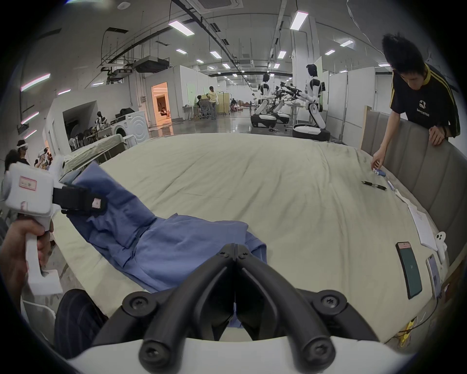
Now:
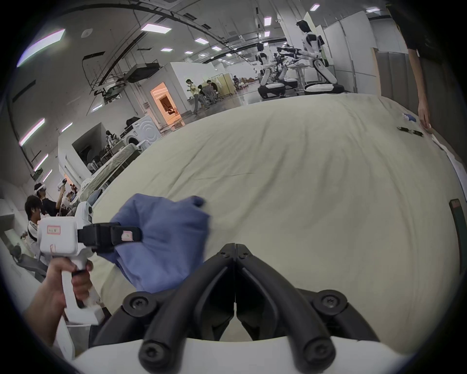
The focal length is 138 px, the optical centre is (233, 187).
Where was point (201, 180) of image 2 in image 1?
[188, 195]
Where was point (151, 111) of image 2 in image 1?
[145, 107]
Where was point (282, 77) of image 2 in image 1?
[277, 110]
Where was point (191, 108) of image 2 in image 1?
[183, 116]
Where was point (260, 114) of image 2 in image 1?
[248, 147]
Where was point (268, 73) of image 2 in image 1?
[265, 104]
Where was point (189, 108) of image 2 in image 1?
[181, 116]
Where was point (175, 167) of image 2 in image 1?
[164, 176]
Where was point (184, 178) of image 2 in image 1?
[173, 189]
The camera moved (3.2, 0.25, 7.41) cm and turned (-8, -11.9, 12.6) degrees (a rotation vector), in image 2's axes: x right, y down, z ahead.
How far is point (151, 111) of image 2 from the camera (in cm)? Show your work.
Match in image 1: (145, 107)
Lens distortion: too large to triangulate
Estimated depth ~ 617.9 cm
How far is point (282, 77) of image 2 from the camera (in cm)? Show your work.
Match in image 1: (277, 110)
Lens distortion: too large to triangulate
Estimated depth ~ 347.9 cm
